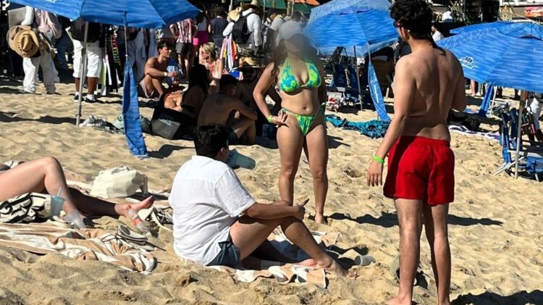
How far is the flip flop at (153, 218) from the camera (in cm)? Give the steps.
Edges: (138, 212), (171, 221)
Real size ≈ 23.7 cm
Apparent size = √((171 - 138)² + (221 - 212)²) = 34 px
Focal length ≈ 770 px
Depth = focal length × real size / apparent size = 770 × 23.7 / 34 = 536.7 cm
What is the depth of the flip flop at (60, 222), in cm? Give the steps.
Edges: (46, 221), (72, 227)
Real size ≈ 16.8 cm
Apparent size = √((72 - 46)² + (227 - 221)²) = 27 px
Depth = focal length × real size / apparent size = 770 × 16.8 / 27 = 479.1 cm
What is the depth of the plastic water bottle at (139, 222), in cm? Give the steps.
Edges: (128, 210), (150, 234)
Real size ≈ 21.2 cm
Apparent size = √((150 - 128)² + (234 - 210)²) = 33 px
Depth = focal length × real size / apparent size = 770 × 21.2 / 33 = 494.7 cm
